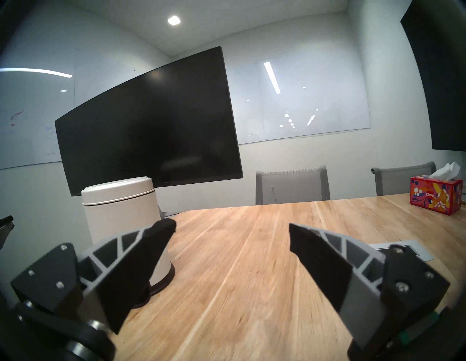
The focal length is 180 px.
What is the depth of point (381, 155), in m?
1.996
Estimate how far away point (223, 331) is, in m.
0.266
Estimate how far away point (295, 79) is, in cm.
246.1
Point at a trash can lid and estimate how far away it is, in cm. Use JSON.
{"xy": [115, 191], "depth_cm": 33.7}
